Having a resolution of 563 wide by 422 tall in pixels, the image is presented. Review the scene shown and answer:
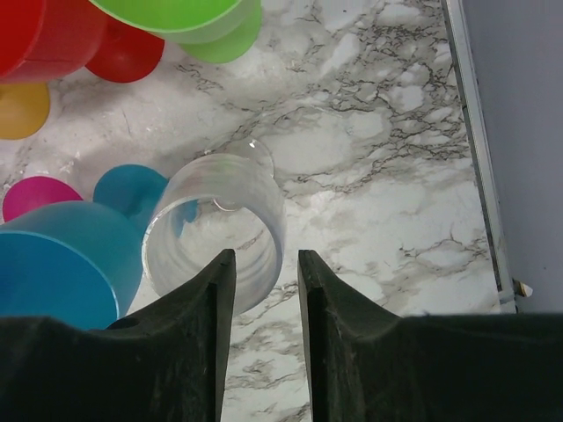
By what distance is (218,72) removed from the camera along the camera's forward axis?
0.285m

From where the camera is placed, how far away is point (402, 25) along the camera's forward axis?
0.284 meters

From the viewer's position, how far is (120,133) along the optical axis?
0.965 feet

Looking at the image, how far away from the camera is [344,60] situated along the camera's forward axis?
29.0 centimetres

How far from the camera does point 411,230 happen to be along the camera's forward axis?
13.54 inches

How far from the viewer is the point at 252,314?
0.360m

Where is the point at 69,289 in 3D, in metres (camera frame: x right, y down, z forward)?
(-0.135, 0.049, 0.218)

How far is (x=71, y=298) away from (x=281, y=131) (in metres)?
0.202

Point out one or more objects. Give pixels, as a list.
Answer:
- wine glass (215,233)

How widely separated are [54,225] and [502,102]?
35.0 centimetres

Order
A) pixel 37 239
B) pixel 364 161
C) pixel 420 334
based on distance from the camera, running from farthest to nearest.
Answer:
pixel 364 161
pixel 37 239
pixel 420 334

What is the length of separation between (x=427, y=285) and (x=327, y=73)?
23.8 centimetres

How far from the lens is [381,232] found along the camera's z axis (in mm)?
342

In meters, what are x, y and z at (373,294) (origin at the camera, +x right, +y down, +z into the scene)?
(0.095, 0.086, 0.364)

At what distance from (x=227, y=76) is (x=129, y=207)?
142mm

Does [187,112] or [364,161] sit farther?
[364,161]

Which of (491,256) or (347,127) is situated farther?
(491,256)

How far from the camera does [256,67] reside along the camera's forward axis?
28.6 centimetres
